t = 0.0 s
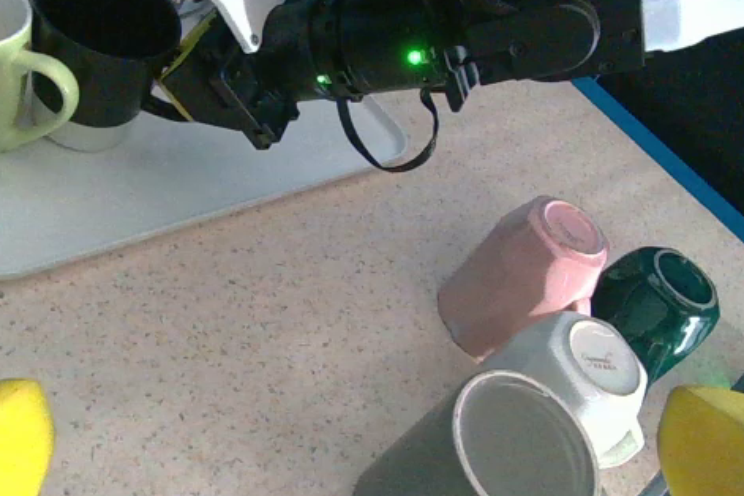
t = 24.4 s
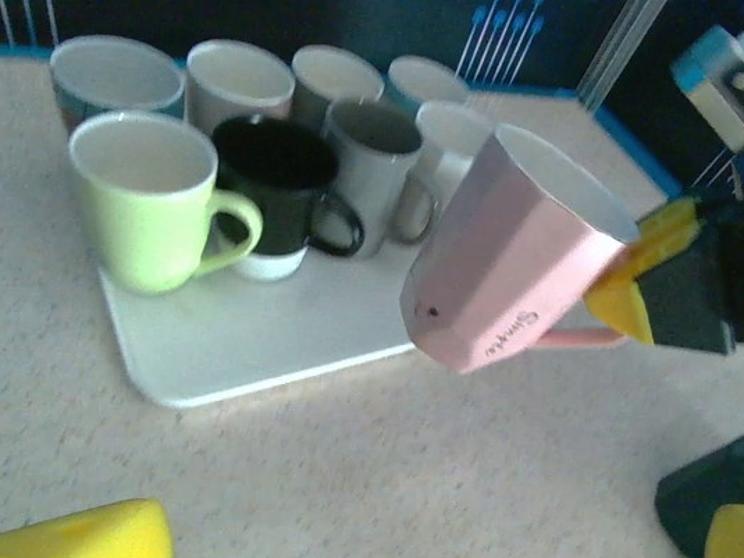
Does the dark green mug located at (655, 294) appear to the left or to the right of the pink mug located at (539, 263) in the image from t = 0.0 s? right
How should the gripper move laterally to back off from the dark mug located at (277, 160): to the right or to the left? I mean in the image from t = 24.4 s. right
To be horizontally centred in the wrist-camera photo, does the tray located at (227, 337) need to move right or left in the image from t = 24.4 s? right
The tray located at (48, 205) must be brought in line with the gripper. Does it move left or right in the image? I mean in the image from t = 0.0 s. right
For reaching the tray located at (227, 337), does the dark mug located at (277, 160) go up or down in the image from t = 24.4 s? down
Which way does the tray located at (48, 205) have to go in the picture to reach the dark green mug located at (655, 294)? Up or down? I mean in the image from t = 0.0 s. down
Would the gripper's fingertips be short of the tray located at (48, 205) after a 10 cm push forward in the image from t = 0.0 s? yes
